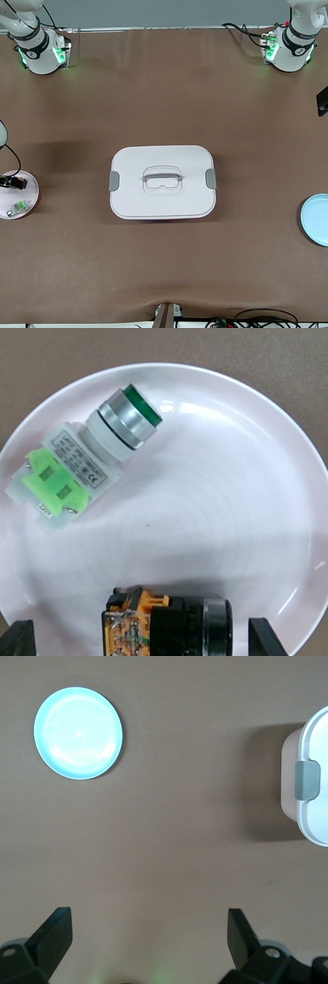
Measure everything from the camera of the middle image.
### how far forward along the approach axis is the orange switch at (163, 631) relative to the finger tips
1.9 centimetres.

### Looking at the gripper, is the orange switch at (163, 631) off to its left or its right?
Right.

